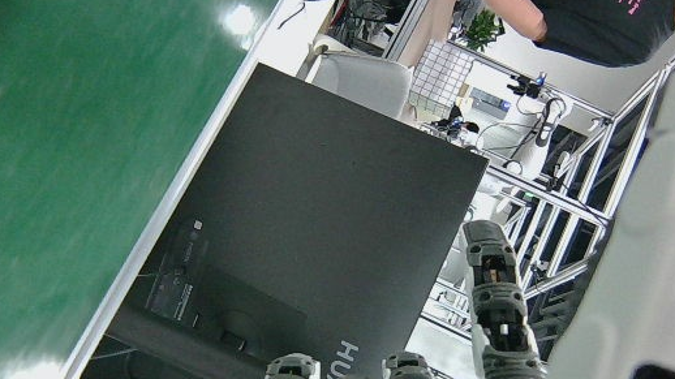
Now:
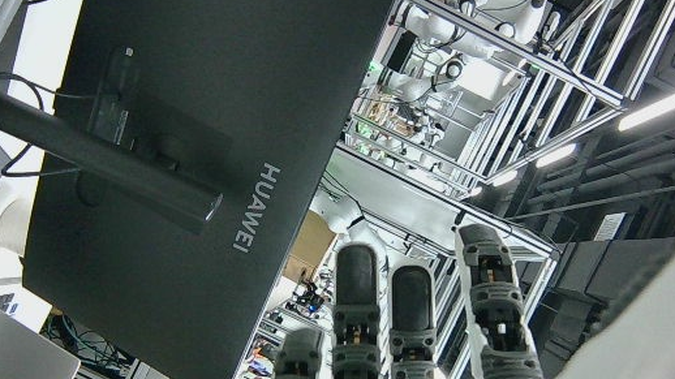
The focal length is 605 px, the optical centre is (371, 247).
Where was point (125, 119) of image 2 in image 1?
[189, 293]
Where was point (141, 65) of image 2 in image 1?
[210, 238]
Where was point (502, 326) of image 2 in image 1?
on the gripper
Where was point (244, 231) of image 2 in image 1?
out of view
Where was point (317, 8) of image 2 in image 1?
[402, 182]
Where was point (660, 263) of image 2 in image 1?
on the gripper
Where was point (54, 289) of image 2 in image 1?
out of view
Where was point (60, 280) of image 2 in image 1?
out of view
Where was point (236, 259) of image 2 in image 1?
out of view
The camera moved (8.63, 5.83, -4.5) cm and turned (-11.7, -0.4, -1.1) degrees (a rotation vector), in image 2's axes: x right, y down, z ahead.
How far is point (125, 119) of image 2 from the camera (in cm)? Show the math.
Match in image 1: (189, 293)
Lens distortion: small
Corrected for the turn = (189, 293) rotated by (11.7, 0.4, 1.1) degrees = (193, 165)
Disparity in x = 193 − 125 = 68 px
Pixels from centre = 193 − 371 = -178 px
Depth = (focal length × move right − pixels from centre × move ahead) ÷ disparity = (605 × 8.63 − (-178) × (-4.5)) ÷ 68 = (5221.15 − 801) ÷ 68 = 4420.15 ÷ 68 = 65.0 cm
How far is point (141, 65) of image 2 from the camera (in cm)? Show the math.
Match in image 1: (210, 238)
Lens distortion: small
Corrected for the turn = (210, 238) rotated by (11.7, 0.4, 1.1) degrees = (212, 109)
Disparity in x = 212 − 141 = 71 px
Pixels from centre = 212 − 371 = -159 px
Depth = (focal length × move right − pixels from centre × move ahead) ÷ disparity = (605 × 8.63 − (-159) × (-4.5)) ÷ 71 = (5221.15 − 715.5) ÷ 71 = 4505.65 ÷ 71 = 63.5 cm
